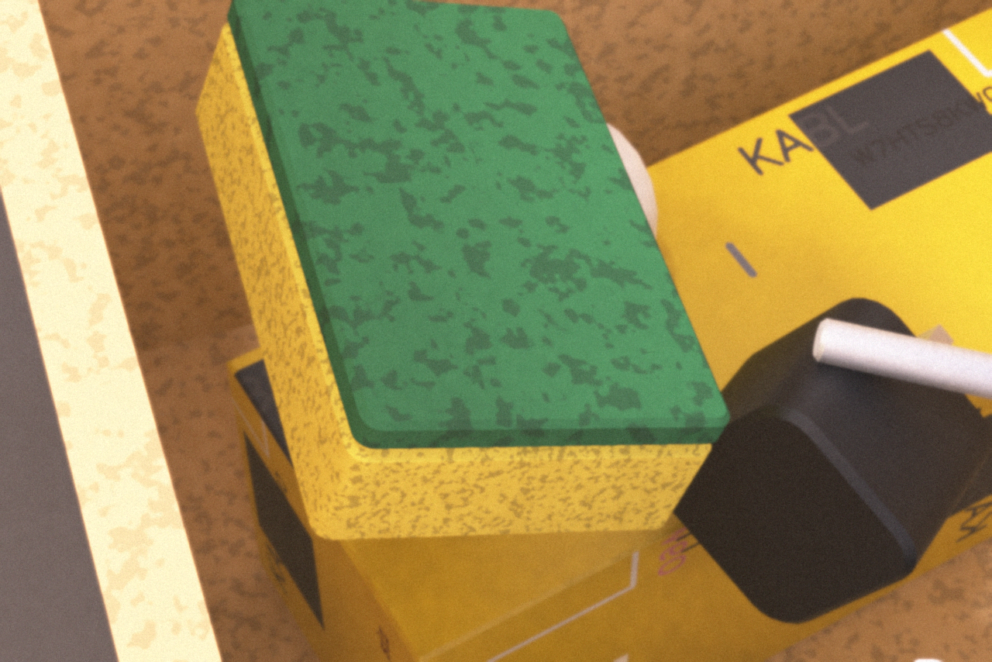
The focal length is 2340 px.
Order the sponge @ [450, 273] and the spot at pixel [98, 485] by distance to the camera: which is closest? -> The spot at pixel [98, 485].
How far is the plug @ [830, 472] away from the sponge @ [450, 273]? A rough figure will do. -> 73 millimeters.
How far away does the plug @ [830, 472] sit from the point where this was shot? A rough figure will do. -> 369 millimeters.
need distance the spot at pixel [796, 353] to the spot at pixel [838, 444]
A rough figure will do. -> 22 millimeters.
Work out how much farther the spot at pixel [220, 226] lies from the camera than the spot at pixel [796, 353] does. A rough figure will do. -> 114 millimeters.
